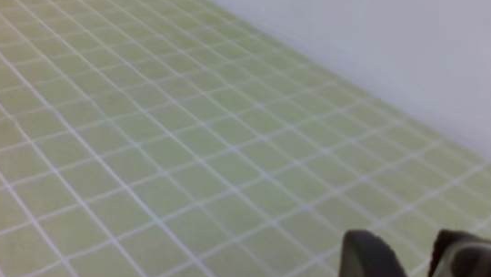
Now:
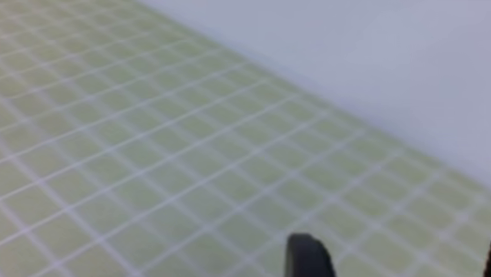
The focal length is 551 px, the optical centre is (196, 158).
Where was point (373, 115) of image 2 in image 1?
[450, 127]
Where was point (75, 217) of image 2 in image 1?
[134, 196]
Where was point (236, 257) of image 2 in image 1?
[304, 255]
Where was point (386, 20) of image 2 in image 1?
[476, 25]
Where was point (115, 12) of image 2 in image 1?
[180, 4]
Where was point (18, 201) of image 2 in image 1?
[77, 174]
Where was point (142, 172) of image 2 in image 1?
[204, 159]
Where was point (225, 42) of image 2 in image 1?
[291, 42]
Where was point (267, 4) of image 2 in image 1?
[343, 3]
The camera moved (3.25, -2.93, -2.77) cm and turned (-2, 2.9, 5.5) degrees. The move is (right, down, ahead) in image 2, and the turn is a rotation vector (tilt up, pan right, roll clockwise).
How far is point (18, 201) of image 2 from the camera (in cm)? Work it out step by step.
Same point in image 1: (77, 174)
Lens distortion: small
Corrected for the turn = (77, 174) rotated by (2, -2.9, -5.5) degrees = (49, 168)
Shift in y = 168 − 201 = -33 px
Pixels from centre = 168 − 158 = 10 px
Depth = (focal length × move down − pixels from centre × move ahead) ÷ shift = (551 × (-2.93) − 10 × (-2.77)) ÷ (-33) = (-1614.43 − (-27.7)) ÷ (-33) = -1586.73 ÷ (-33) = 48.1 cm
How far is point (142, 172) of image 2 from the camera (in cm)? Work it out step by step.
Same point in image 1: (204, 159)
Lens distortion: small
Corrected for the turn = (204, 159) rotated by (2, -2.9, -5.5) degrees = (175, 140)
Shift in x = 175 − 142 = 33 px
Pixels from centre = 175 − 196 = -21 px
Depth = (focal length × move right − pixels from centre × move ahead) ÷ shift = (551 × 3.25 − (-21) × (-2.77)) ÷ 33 = (1790.75 − 58.17) ÷ 33 = 1732.58 ÷ 33 = 52.5 cm
